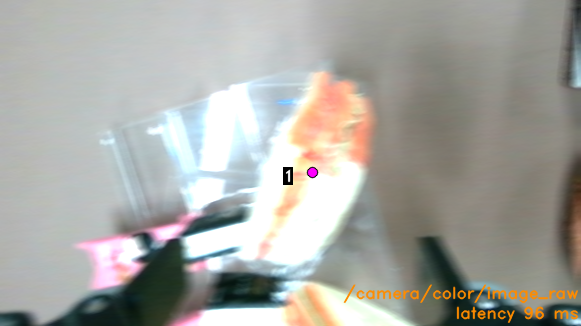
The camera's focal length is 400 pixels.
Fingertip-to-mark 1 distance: 5.6 centimeters.
